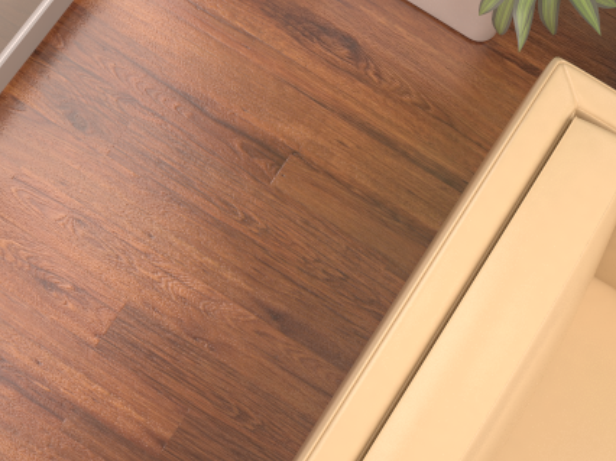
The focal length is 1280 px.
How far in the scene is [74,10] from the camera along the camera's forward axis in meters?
2.95

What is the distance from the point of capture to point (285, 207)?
2.86 m

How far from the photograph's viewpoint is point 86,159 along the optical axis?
2.84 metres

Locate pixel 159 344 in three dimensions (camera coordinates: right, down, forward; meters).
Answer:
(-0.32, 0.25, 2.73)

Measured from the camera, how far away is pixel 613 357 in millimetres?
2401

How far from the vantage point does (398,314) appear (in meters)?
1.99

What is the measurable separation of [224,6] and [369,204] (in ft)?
1.91

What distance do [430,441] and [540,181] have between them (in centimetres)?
46

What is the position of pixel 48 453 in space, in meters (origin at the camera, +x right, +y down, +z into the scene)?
(-0.54, 0.46, 2.64)

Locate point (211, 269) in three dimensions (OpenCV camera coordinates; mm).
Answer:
(-211, 86, 2796)

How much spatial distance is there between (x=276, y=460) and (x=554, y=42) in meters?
1.19

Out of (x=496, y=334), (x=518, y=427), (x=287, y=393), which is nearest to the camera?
(x=496, y=334)

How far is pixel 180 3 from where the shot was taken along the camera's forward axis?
2.98m

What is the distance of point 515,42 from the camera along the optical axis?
3.04 metres

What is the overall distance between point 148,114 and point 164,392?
0.64 m

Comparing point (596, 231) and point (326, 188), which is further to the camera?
point (326, 188)

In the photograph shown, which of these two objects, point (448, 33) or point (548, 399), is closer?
point (548, 399)

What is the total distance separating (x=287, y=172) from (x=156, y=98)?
13.4 inches

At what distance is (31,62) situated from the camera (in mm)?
2900

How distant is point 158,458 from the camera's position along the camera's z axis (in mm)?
2658

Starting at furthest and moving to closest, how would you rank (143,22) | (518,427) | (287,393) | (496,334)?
(143,22), (287,393), (518,427), (496,334)

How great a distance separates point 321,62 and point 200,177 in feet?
1.31

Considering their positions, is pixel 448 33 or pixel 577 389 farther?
pixel 448 33
